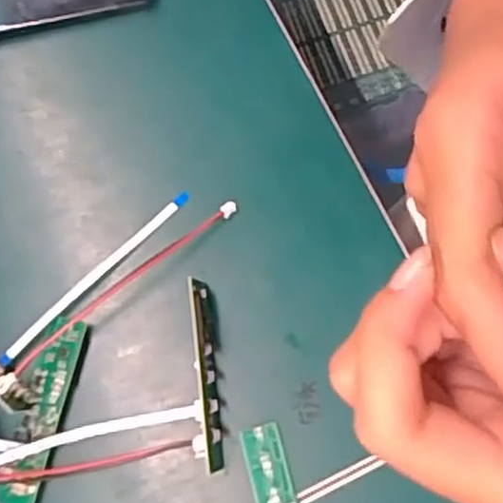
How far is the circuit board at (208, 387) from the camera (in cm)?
31.8
